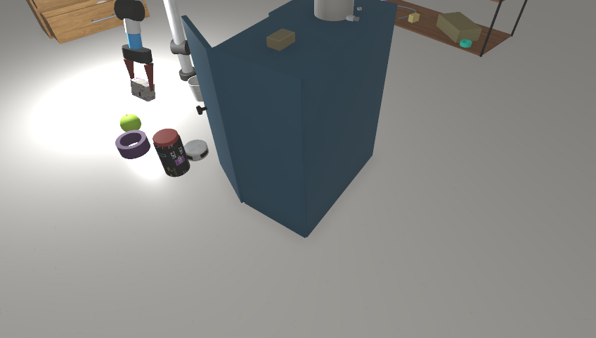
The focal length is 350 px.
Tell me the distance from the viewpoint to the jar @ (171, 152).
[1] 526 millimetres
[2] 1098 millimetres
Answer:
2
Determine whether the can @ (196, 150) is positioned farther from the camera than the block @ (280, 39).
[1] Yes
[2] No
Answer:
1
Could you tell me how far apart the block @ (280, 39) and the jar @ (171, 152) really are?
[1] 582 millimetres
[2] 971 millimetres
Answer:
1
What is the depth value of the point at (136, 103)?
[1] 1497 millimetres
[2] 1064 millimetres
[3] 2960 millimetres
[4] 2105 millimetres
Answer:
1
